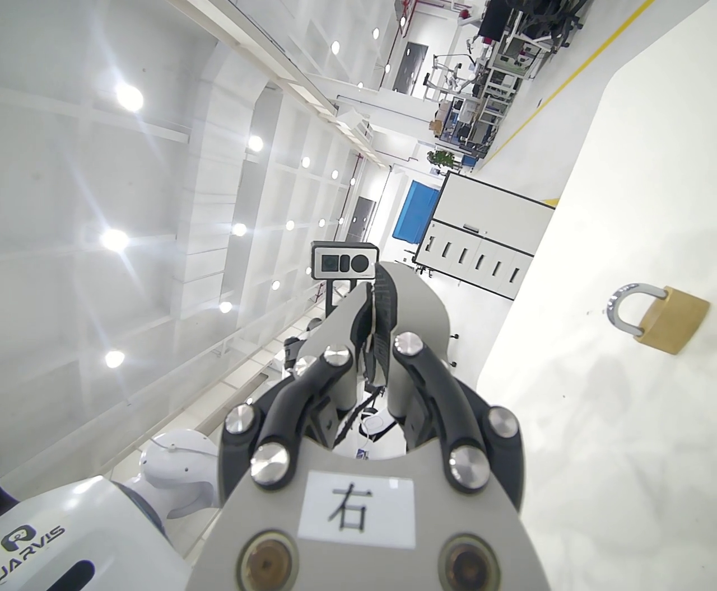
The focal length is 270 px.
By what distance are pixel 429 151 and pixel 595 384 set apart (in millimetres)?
6455

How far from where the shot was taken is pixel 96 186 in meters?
2.224

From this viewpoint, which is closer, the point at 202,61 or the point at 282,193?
the point at 202,61

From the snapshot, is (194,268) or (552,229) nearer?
(552,229)

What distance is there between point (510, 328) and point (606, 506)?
12.90 inches

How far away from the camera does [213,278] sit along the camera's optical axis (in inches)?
149.66

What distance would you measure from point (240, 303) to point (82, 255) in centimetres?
238.9

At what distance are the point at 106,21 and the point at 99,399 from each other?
3799mm

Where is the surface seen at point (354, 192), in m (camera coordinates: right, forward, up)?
(-0.216, 6.356, 2.136)

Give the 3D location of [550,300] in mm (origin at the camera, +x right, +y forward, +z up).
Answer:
(277, 388, -28)

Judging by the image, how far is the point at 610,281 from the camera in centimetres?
28.0

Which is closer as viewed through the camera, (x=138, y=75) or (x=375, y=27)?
(x=138, y=75)

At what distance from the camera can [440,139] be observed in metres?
5.242

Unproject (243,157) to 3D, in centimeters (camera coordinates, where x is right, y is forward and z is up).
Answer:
(-162.8, 351.7, 169.1)

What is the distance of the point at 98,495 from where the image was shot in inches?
11.79

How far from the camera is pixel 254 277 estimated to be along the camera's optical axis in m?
4.663

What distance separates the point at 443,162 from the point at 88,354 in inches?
261.69

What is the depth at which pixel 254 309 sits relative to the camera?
496.4 cm

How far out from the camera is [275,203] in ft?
14.803

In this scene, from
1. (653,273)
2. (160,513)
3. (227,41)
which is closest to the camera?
(653,273)

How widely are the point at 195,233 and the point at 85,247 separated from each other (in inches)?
45.28

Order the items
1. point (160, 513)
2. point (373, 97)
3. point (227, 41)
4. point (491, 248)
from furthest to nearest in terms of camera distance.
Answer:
point (373, 97) > point (227, 41) > point (491, 248) > point (160, 513)

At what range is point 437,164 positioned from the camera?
19.322 feet
